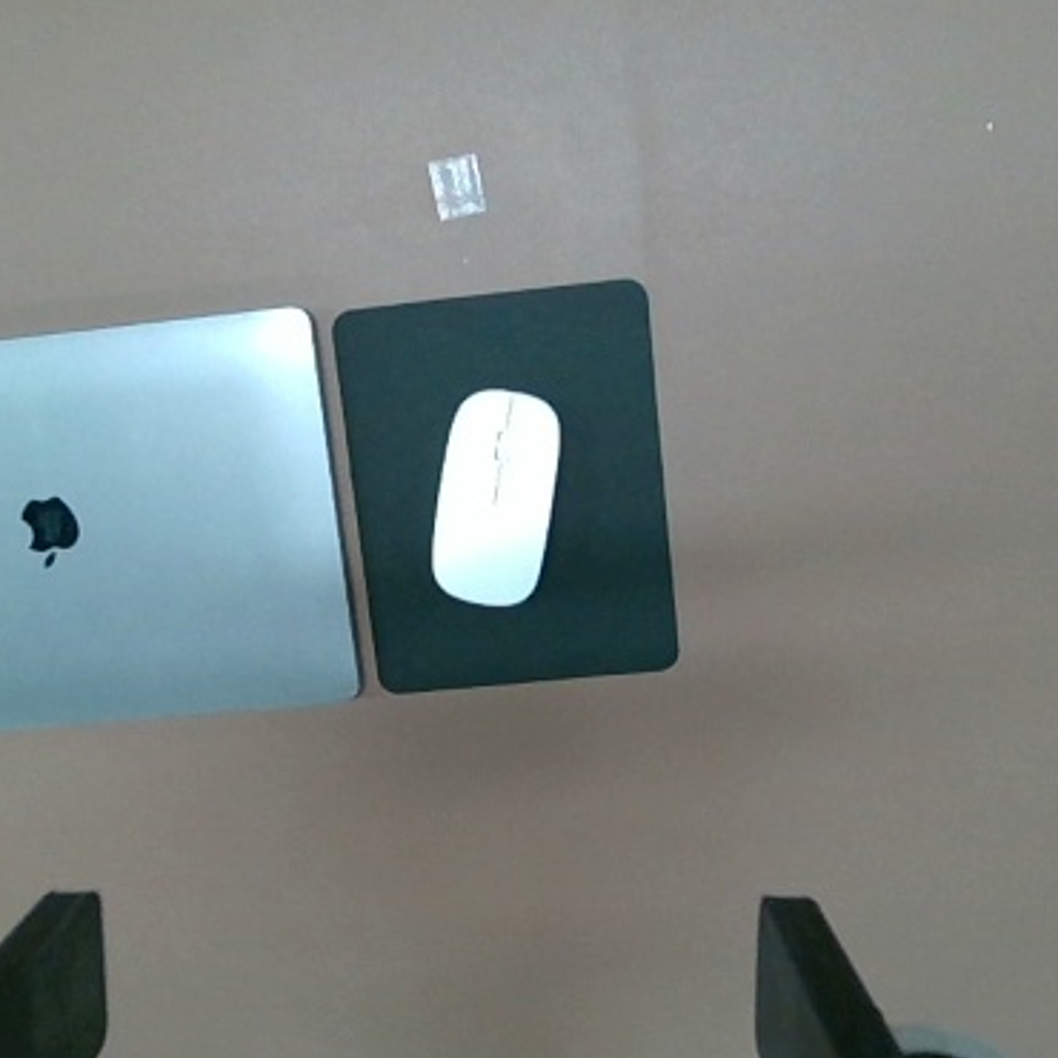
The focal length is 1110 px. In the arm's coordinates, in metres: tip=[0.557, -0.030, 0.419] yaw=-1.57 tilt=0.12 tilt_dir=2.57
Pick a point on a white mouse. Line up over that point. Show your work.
White mouse: at (498, 478)
Where the gripper would land: (536, 472)
Offset right in the picture ≈ -0.020 m
Offset up in the picture ≈ -0.003 m
Picture right, in the arm's axes = (cos(yaw), sin(yaw)) = (cos(-1.57), sin(-1.57)) = (0.001, -1.000)
Picture up, in the arm's axes = (-sin(yaw), cos(yaw)) = (1.000, 0.001)
Move = offset right × picture right + offset up × picture up = -0.020 × (0.001, -1.000) + (-0.003) × (1.000, 0.001) = (-0.003, 0.020) m
Target = tip + move = (0.557, -0.030) + (-0.003, 0.020) = (0.554, -0.010) m
Length of the move = √((-0.003)² + 0.020²) = 0.02022 m
Already lined up (within 0.02 m)? 0.02022 ≥ 0.02, so no
